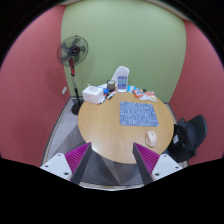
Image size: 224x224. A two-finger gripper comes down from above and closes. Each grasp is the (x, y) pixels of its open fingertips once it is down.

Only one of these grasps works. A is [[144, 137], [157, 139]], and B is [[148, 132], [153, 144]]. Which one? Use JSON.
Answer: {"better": "A", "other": "slips"}

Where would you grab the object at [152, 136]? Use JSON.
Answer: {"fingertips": [[144, 138], [157, 140]]}

